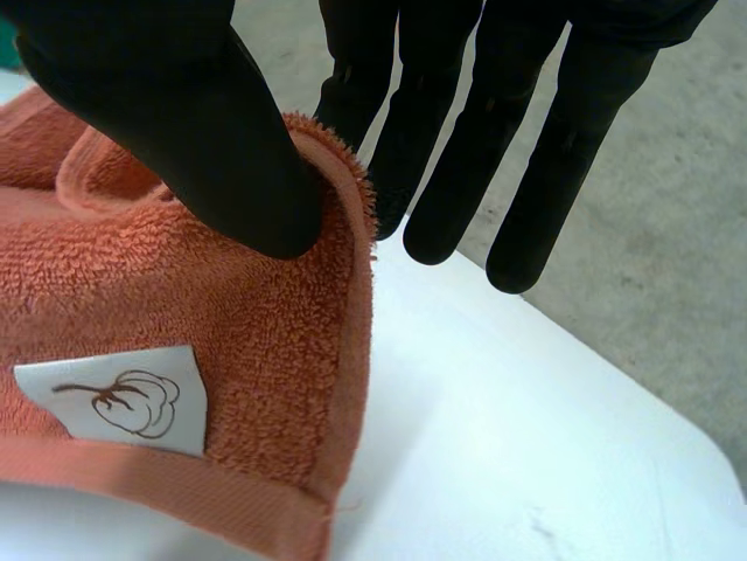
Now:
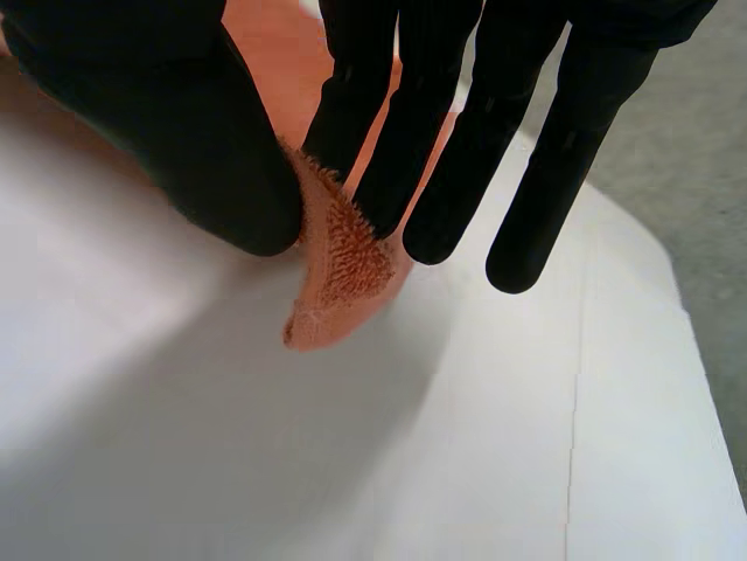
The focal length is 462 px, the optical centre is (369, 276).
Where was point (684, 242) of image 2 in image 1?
[745, 447]
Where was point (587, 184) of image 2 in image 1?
[642, 388]
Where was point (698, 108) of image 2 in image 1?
[739, 332]
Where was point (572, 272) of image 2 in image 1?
[653, 516]
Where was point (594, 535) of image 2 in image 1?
out of view
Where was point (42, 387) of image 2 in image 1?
out of view
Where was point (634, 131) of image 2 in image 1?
[682, 346]
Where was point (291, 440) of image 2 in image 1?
out of view
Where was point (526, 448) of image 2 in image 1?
out of view
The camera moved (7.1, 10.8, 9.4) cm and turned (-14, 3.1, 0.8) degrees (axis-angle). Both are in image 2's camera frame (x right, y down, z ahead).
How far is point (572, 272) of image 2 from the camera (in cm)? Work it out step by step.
Match in image 1: (653, 516)
Lens distortion: small
With the camera's turn undone = (653, 516) rotated by (14, -3.1, -0.8) degrees = (600, 379)
Disparity in y = 379 - 272 = 107 px
Pixels from centre = 379 - 276 = 103 px
Depth = (focal length * move down - pixels from centre * move ahead) / disparity = (462 * 10.8 - 103 * 9.4) / 107 = (4989.6 - 968.2) / 107 = 4021.4 / 107 = 37.6 cm
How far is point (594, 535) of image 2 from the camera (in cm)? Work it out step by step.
Match in image 1: out of view, so can't triangulate
Depth: about 19.6 cm
